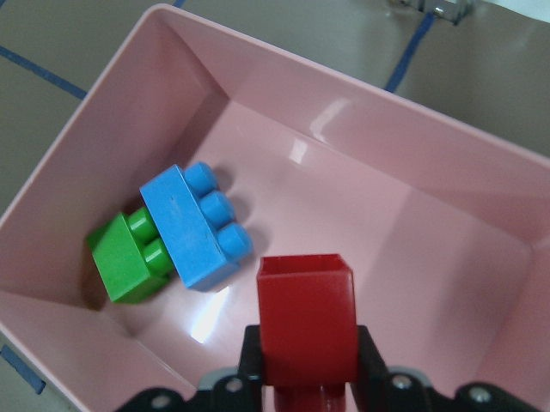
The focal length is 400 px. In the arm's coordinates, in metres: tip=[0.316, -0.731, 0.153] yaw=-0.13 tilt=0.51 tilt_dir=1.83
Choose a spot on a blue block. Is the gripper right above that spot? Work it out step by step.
Blue block: at (192, 214)
Going straight down, the gripper lands at: (336, 351)
Error right in the image ≈ -0.103 m
Error up in the image ≈ 0.104 m
Image right, in the arm's axes = (cos(yaw), sin(yaw)) = (cos(-0.13), sin(-0.13)) = (0.992, -0.130)
Image up, in the arm's axes = (-sin(yaw), cos(yaw)) = (0.130, 0.992)
Move = error right × image right + error up × image up = -0.103 × (0.992, -0.130) + 0.104 × (0.130, 0.992) = (-0.089, 0.117) m
Target = tip + move = (0.316, -0.731) + (-0.089, 0.117) = (0.227, -0.614) m
Length of the move = √((-0.089)² + 0.117²) = 0.147 m
Lined up (within 0.02 m)? 0.147 ≥ 0.02, so no
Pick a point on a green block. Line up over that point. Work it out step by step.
Green block: at (134, 265)
Going straight down, the gripper lands at: (336, 351)
Error right in the image ≈ -0.152 m
Error up in the image ≈ 0.067 m
Image right, in the arm's axes = (cos(yaw), sin(yaw)) = (cos(-0.13), sin(-0.13)) = (0.992, -0.130)
Image up, in the arm's axes = (-sin(yaw), cos(yaw)) = (0.130, 0.992)
Move = error right × image right + error up × image up = -0.152 × (0.992, -0.130) + 0.067 × (0.130, 0.992) = (-0.142, 0.086) m
Target = tip + move = (0.316, -0.731) + (-0.142, 0.086) = (0.174, -0.645) m
Length of the move = √((-0.142)² + 0.086²) = 0.166 m
Lined up before moving (within 0.02 m)? 0.166 ≥ 0.02, so no
